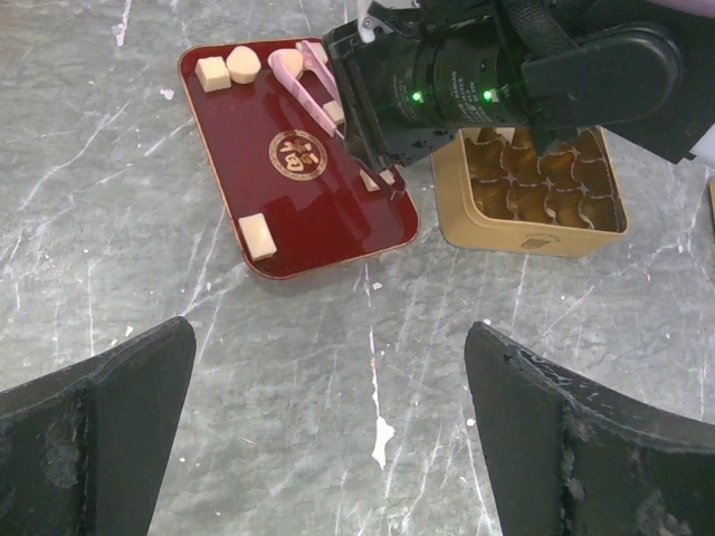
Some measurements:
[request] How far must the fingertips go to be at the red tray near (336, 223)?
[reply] Approximately 297 mm
